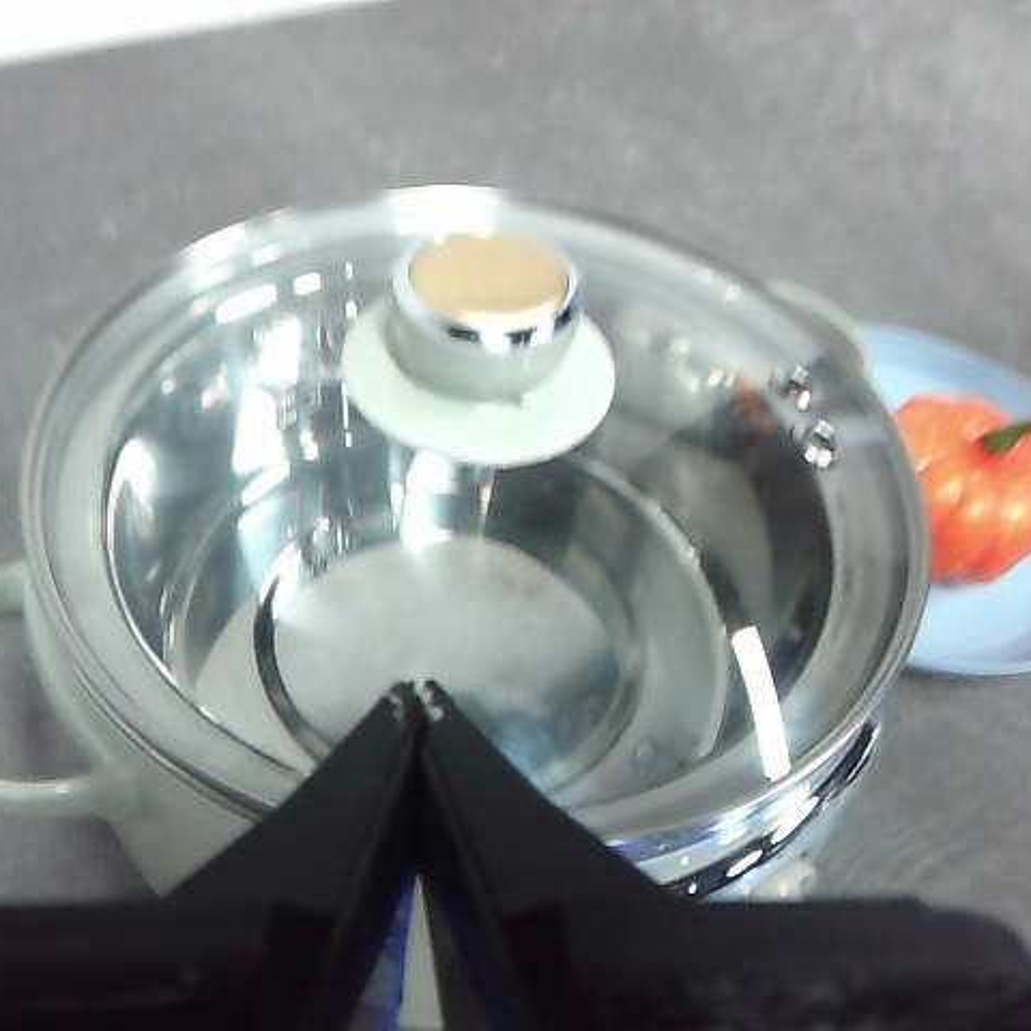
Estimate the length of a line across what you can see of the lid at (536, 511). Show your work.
True span ≈ 23.5 cm
Edge pixels: (27, 472), (922, 541)
Apparent span = sqrt((922 - 27)^2 + (541 - 472)^2) = 898 px
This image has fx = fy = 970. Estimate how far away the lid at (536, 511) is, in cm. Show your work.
Depth = focal length * true span / apparent span = 970 * 23.5 / 898 = 25.4 cm
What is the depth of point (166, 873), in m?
0.266
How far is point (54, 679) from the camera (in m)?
0.238
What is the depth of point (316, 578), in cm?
36.5
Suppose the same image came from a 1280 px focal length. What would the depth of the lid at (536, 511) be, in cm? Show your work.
Depth = focal length * true span / apparent span = 1280 * 23.5 / 898 = 33.5 cm
